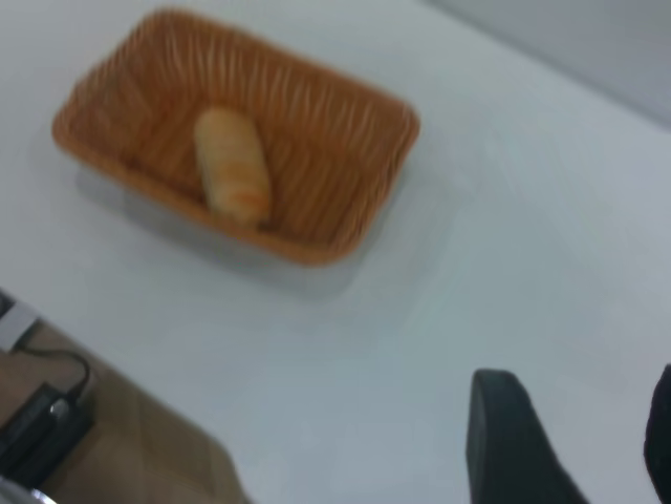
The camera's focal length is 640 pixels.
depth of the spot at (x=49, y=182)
0.639 m
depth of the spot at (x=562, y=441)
0.566 m
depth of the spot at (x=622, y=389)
0.592 m
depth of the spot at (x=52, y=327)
0.578 m
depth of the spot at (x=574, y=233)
0.661 m
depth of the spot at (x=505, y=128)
0.713 m
